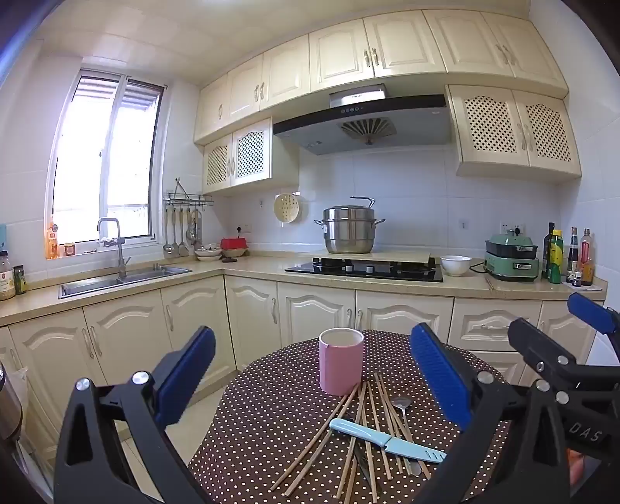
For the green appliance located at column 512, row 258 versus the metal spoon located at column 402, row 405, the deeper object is the green appliance.
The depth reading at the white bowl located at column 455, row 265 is 897 millimetres.
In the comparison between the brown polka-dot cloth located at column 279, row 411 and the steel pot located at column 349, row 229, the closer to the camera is the brown polka-dot cloth.
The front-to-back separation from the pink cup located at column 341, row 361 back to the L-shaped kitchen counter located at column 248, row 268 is 963 millimetres.
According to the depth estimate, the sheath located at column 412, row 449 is 223 millimetres from the camera.
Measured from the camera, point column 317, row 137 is 1248 millimetres away.
